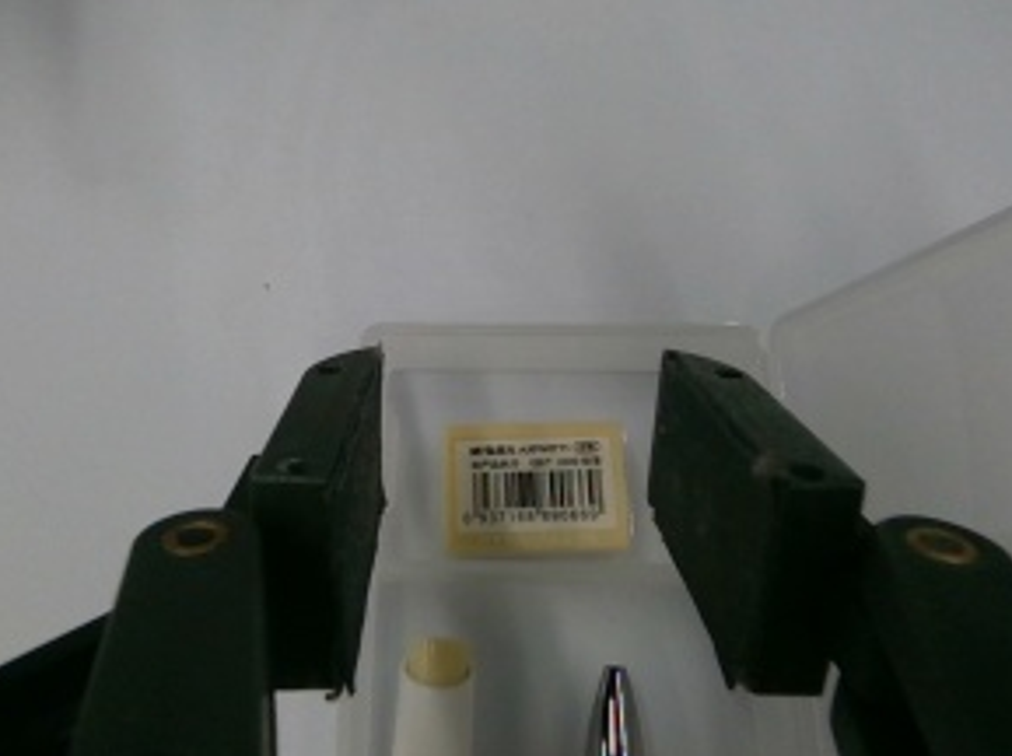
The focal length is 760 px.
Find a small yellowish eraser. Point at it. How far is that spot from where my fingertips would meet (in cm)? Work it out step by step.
Where the fingertips would meet: pixel (503, 397), depth: about 11.2 cm
Small yellowish eraser: pixel (534, 474), depth: about 13.3 cm
Forward = object depth - fingertip depth = 13.3 - 11.2 = 2.1 cm
Right of the fingertips: about 0.7 cm
Down from the fingertips: about 1.5 cm
Distance = sqrt(forward^2 + right^2 + down^2) = sqrt(2.1^2 + 0.7^2 + 1.5^2) = 2.7 cm
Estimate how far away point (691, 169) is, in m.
0.17
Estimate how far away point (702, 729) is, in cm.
13.1
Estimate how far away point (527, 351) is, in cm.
15.8
